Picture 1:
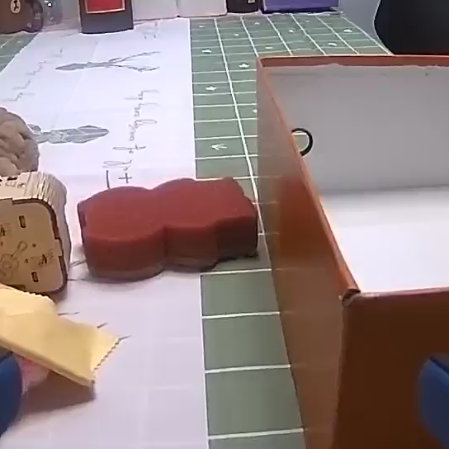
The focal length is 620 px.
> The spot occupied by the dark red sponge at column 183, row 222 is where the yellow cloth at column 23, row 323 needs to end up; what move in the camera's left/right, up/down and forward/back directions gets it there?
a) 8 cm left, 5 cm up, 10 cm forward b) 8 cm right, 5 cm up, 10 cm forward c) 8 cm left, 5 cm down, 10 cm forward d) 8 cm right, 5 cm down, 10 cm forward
b
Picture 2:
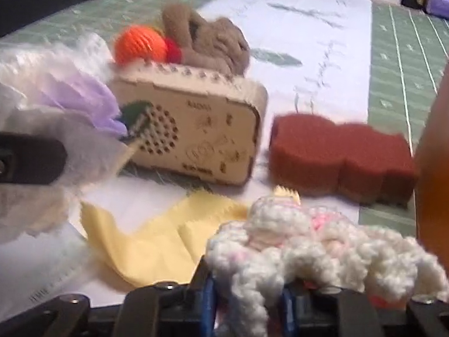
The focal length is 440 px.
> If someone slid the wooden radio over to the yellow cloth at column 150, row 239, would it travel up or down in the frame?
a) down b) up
a
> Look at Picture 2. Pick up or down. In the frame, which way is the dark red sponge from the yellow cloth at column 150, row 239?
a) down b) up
b
